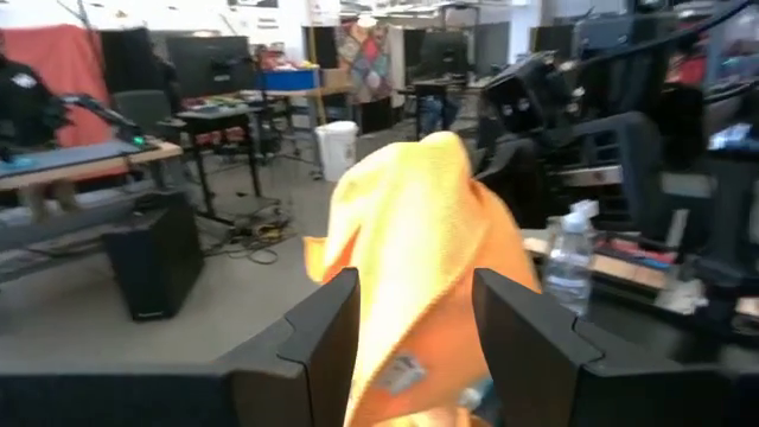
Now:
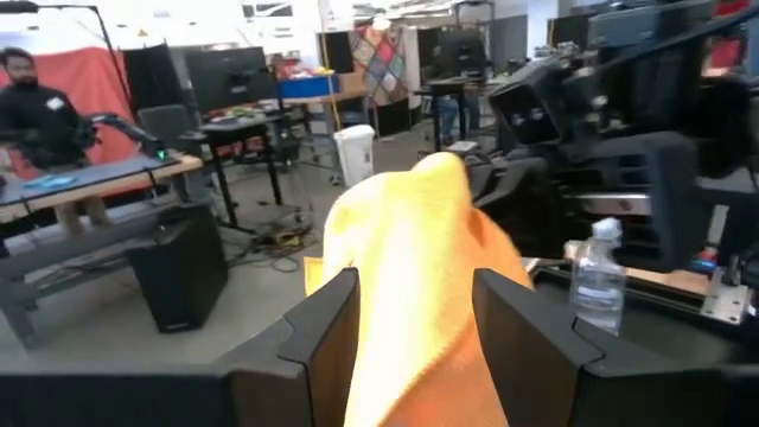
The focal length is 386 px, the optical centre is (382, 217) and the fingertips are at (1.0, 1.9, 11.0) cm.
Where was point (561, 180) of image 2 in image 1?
[546, 159]
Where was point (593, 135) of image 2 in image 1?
[573, 123]
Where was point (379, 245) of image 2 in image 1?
[387, 213]
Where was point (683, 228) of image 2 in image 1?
[649, 199]
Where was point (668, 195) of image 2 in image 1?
[635, 166]
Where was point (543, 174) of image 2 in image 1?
[530, 154]
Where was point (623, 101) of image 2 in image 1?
[599, 98]
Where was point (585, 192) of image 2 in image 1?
[566, 169]
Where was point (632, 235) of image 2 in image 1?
[606, 206]
